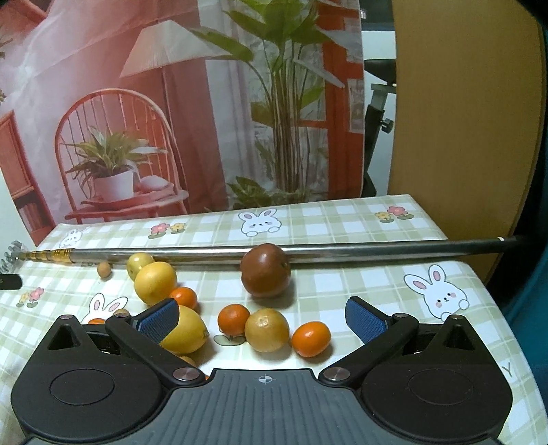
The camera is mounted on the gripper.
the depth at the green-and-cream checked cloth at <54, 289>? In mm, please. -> ~354 millimeters
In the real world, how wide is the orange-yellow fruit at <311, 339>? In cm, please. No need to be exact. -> ~4 centimeters
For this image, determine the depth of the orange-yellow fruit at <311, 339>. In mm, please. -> ~230 millimeters
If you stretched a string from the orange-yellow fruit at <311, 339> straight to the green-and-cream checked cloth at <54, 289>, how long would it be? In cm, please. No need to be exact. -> ~45 centimeters
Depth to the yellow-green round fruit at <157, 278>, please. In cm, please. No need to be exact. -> ~30 centimeters
